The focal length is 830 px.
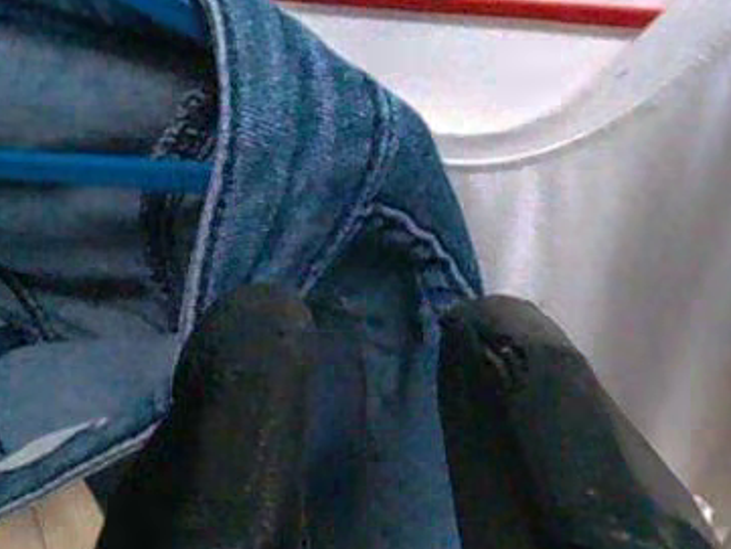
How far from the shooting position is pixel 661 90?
0.905 feet

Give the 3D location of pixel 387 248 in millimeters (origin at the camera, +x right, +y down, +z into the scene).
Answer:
(5, -6, 178)

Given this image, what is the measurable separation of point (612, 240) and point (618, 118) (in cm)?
5.4

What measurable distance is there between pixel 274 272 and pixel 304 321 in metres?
0.069

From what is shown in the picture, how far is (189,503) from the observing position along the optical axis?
0.209 ft

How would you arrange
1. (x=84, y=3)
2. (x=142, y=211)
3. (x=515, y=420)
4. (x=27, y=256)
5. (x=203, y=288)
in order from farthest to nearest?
(x=27, y=256)
(x=142, y=211)
(x=84, y=3)
(x=203, y=288)
(x=515, y=420)

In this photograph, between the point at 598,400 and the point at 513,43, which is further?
the point at 513,43

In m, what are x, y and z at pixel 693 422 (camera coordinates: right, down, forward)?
(0.139, 0.063, 0.363)

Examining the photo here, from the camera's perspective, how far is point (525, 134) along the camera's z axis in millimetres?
301

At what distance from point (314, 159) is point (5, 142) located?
96 mm

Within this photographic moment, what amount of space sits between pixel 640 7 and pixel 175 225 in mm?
164

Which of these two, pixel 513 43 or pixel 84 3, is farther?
pixel 513 43

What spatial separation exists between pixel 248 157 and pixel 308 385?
0.067 m

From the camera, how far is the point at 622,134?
291 millimetres

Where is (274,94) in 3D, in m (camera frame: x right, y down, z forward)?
(-0.016, -0.031, 0.142)

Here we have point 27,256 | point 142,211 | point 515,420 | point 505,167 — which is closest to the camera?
point 515,420

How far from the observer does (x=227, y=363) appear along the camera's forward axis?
7.9 cm

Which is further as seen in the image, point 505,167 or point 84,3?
point 505,167

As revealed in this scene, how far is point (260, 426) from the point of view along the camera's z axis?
2.80 inches

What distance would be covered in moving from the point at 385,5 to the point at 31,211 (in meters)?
0.141

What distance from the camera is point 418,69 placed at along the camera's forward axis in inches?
11.88

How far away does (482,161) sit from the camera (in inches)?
12.28

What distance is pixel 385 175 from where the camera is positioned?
160 mm
